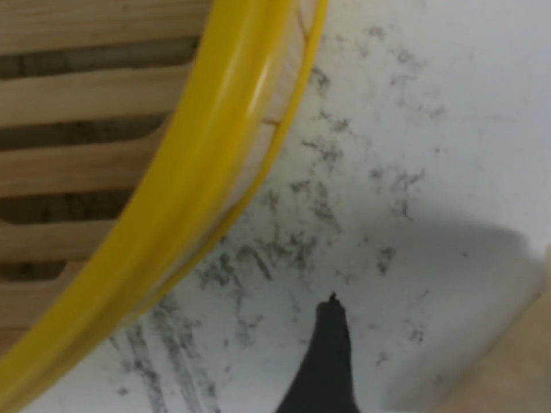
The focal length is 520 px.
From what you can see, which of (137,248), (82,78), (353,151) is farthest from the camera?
(353,151)

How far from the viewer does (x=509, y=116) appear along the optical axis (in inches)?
4.67

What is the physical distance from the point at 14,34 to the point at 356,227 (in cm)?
8.3

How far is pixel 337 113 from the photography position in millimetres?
123

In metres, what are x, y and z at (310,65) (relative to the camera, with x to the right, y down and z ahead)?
(0.008, -0.032, 0.119)

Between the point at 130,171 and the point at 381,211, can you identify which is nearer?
the point at 130,171

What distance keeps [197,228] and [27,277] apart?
0.194 feet

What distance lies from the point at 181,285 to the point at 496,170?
0.266 feet

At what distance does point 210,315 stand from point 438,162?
0.068 metres

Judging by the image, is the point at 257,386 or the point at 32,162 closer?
the point at 32,162

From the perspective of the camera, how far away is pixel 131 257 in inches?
2.49

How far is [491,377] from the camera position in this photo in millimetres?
123

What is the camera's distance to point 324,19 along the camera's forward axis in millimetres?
120

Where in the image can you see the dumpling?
(547,355)

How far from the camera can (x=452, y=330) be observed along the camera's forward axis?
4.96 inches

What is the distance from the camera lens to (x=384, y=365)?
0.424 feet

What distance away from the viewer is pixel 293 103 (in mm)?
121

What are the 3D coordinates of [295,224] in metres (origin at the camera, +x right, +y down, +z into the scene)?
(0.005, 0.004, 0.128)
